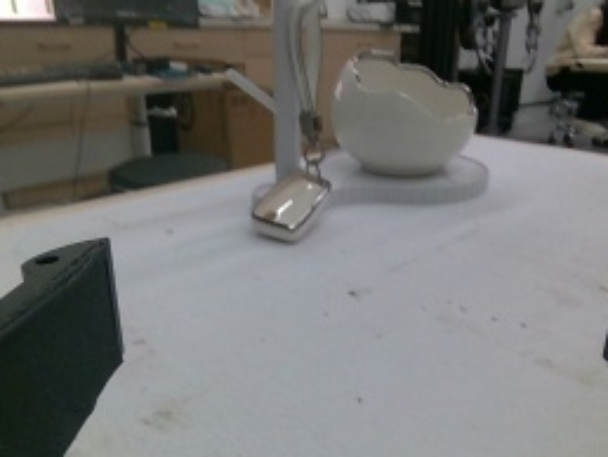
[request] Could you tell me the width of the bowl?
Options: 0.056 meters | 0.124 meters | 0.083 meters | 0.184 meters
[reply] 0.124 meters
